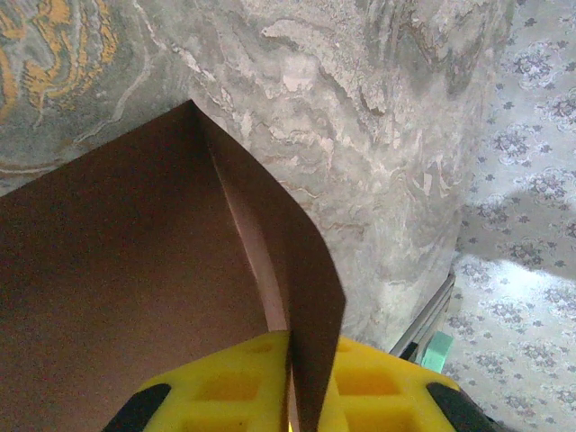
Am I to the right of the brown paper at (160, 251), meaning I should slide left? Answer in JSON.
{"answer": true}
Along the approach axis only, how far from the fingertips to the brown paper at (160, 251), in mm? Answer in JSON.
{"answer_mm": 26}
